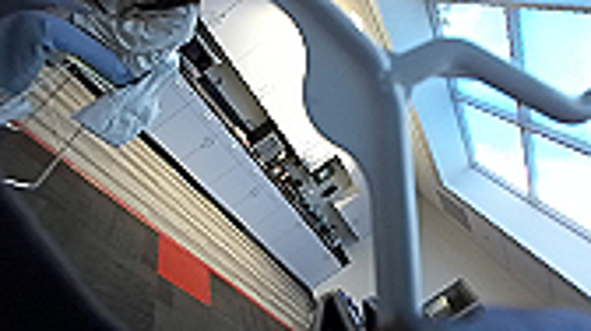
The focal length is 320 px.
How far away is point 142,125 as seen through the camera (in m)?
1.83

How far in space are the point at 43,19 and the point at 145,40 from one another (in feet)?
1.40

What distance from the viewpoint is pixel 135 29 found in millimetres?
1631

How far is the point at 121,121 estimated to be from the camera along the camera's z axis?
5.902 ft

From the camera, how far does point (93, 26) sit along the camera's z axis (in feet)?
5.18

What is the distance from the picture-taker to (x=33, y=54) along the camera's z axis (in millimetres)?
1451

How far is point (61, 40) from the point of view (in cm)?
144.2

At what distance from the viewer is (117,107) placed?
1.75 meters

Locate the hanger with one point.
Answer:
[388, 177]

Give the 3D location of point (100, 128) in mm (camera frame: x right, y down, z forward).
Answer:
(-1084, -260, 1782)

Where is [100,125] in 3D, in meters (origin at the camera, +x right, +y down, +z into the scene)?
(-1.079, -0.278, 1.775)

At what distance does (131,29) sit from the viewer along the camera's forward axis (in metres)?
1.62
